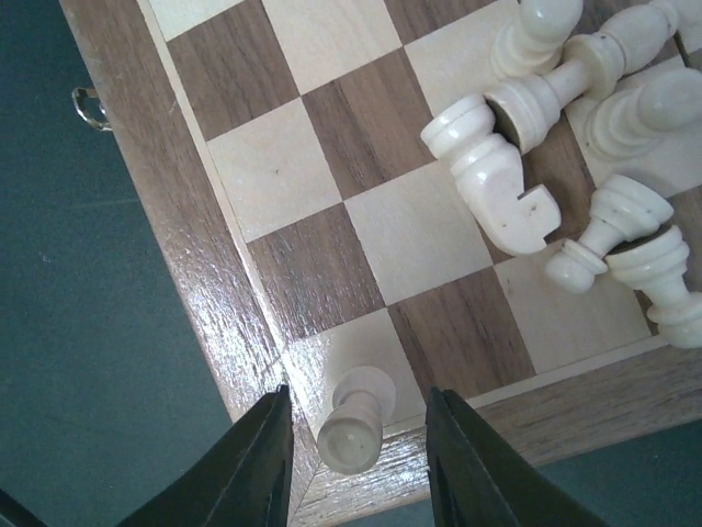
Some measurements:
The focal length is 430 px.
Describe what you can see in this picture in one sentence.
Your gripper is over the corner of a wooden chessboard, where one white piece stands between your fingers and several other white pieces lie or stand in a group nearby, with a dark green surface beneath the board.
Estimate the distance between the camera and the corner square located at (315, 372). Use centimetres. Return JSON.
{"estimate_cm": 12.0}
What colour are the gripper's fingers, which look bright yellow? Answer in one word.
Black
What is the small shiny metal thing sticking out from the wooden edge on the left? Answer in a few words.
A small metal clasp or loop
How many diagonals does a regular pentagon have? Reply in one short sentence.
A regular pentagon has five diagonals.
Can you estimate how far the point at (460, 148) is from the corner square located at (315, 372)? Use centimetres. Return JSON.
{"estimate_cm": 7.0}
